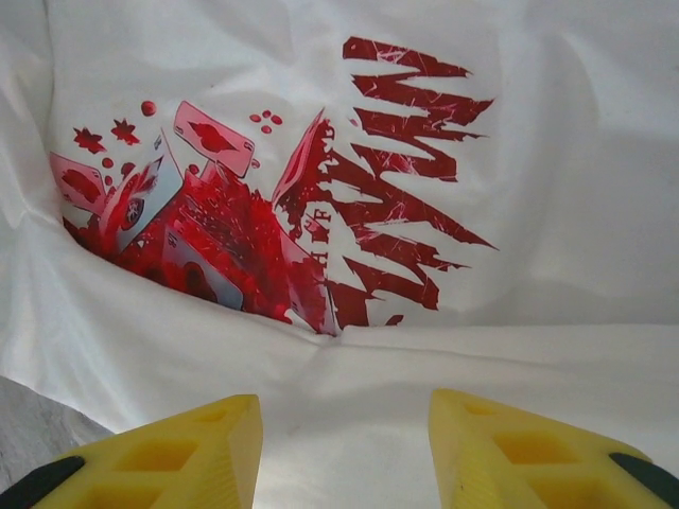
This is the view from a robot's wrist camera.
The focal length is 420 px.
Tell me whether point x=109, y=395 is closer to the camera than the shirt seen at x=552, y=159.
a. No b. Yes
a
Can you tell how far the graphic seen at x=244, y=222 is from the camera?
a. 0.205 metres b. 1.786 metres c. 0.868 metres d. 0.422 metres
a
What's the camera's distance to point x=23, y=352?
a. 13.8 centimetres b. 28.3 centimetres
b
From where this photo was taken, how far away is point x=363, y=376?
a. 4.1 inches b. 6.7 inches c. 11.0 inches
b
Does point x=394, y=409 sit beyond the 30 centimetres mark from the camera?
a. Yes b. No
b
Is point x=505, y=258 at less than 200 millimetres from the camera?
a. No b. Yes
b
